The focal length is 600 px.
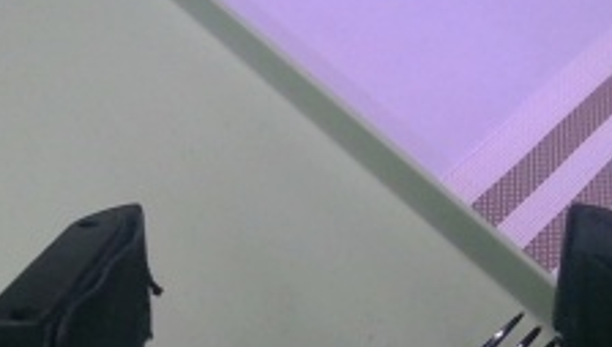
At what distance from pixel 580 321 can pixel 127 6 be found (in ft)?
0.74

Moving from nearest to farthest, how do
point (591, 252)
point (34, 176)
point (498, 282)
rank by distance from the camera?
point (591, 252) < point (498, 282) < point (34, 176)

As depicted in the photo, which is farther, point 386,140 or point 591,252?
point 386,140

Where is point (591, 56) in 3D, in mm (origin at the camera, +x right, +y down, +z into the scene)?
(118, -48, 248)

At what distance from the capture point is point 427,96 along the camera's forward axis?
0.24 m

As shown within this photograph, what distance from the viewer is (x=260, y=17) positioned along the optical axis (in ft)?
0.85

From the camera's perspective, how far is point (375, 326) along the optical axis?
7.18 inches

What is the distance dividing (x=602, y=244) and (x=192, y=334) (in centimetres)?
12.9

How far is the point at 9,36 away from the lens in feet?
0.82

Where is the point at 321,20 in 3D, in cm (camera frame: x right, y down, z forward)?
(0.6, -6.5, 25.9)

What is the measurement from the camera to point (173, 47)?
245 mm

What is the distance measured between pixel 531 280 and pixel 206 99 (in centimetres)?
13.3

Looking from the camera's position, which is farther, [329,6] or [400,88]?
[329,6]

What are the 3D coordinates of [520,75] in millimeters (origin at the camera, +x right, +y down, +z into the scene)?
(86, -39, 242)

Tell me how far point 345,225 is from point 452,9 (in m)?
0.12

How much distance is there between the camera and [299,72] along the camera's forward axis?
0.22m

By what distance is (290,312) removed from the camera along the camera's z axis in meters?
0.18

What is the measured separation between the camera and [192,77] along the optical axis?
23.6 cm

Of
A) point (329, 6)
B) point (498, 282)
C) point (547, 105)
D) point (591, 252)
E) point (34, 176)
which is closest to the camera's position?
point (591, 252)

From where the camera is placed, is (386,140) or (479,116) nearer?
(386,140)

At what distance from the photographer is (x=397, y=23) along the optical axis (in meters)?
0.26

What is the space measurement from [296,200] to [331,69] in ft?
0.21

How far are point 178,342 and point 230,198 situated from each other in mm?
53
